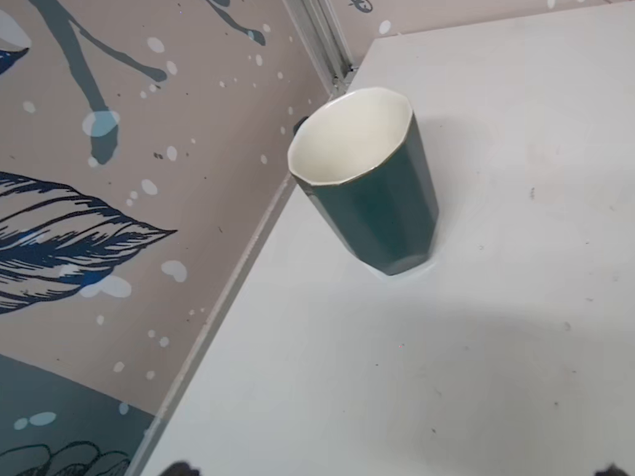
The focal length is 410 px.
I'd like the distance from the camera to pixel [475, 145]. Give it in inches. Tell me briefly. 14.2 inches or so.
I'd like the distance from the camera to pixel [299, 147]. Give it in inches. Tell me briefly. 11.0 inches or so.
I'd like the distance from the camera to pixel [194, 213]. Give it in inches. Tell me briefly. 17.5 inches or so.
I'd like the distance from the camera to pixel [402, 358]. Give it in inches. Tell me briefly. 11.0 inches or so.
